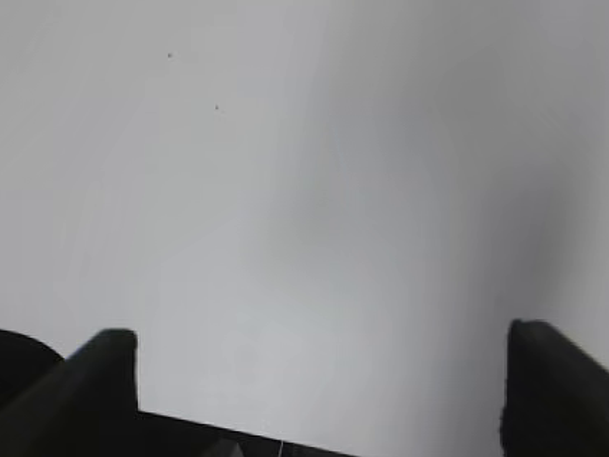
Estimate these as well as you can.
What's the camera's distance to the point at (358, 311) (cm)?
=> 32 centimeters
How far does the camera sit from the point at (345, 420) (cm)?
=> 33 centimeters
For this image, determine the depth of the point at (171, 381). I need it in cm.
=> 33 centimeters
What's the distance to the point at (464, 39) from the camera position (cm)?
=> 32 centimeters
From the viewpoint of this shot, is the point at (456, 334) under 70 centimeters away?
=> Yes
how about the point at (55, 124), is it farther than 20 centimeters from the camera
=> Yes
